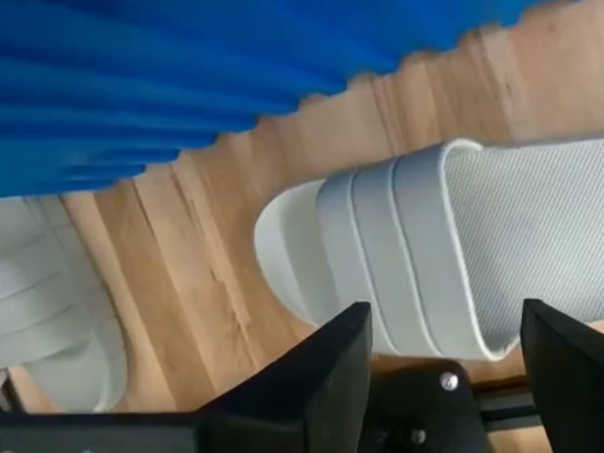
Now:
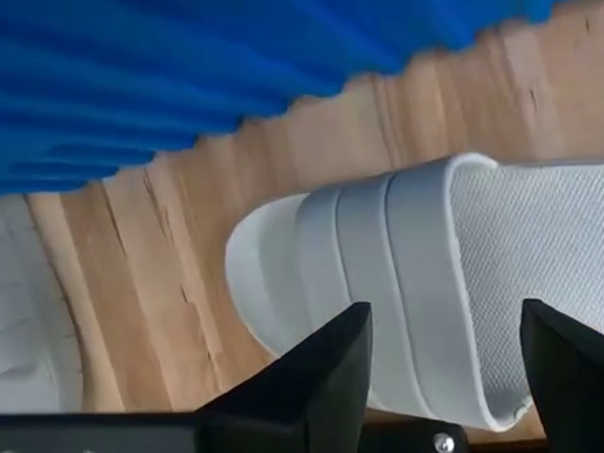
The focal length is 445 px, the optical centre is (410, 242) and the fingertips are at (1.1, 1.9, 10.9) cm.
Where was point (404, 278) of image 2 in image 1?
[413, 247]
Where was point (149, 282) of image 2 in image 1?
[180, 265]
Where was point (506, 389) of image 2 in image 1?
[498, 330]
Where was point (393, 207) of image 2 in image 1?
[399, 188]
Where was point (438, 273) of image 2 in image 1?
[440, 242]
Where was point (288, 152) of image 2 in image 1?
[300, 144]
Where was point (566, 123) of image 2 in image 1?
[537, 109]
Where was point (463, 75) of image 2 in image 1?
[449, 73]
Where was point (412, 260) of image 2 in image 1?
[419, 229]
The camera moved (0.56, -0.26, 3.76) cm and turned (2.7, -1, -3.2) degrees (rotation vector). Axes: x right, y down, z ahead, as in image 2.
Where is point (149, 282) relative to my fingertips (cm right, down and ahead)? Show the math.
In image 1: (180, 265)
Lens distortion: small
Corrected for the turn = (180, 265) rotated by (-2.7, 1, 3.2) degrees = (188, 273)
Disparity in x = 188 - 149 = 39 px
Pixels from centre = 188 - 410 = -222 px
Depth = (focal length · move right - pixels from centre · move ahead) / disparity = (445 · 0.56 - (-222) · 3.76) / 39 = (249.2 - (-834.72)) / 39 = 1083.92 / 39 = 27.8 cm
Right of the camera ≈ -16.5 cm
Down from the camera ≈ 2.5 cm
From the fingertips = (right, down, depth) - fingertips = (-16.5, 2.5, 27.8) - (1.1, 1.9, 10.9) = (-17.6, 0.6, 16.9) cm
Between the fingers? no
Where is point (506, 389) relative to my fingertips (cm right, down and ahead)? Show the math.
In image 1: (498, 330)
Lens distortion: small
Corrected for the turn = (498, 330) rotated by (-2.7, 1, 3.2) degrees = (501, 357)
Disparity in y = 357 - 389 = -32 px
Pixels from centre = 357 - 242 = 115 px
Depth = (focal length · move down - pixels from centre · move ahead) / disparity = (445 · (-0.26) - 115 · 3.76) / (-32) = (-115.7 - 432.4) / (-32) = -548.1 / (-32) = 17.1 cm
Right of the camera = (x - centre x) · depth / focal length = (506 - 410) · 17.1 / 445 = 3.7 cm
Down from the camera = (y - centre y) · depth / focal length = (389 - 242) · 17.1 / 445 = 5.6 cm
From the fingertips = (right, down, depth) - fingertips = (3.7, 5.6, 17.1) - (1.1, 1.9, 10.9) = (2.6, 3.7, 6.2) cm
Between the fingers? no
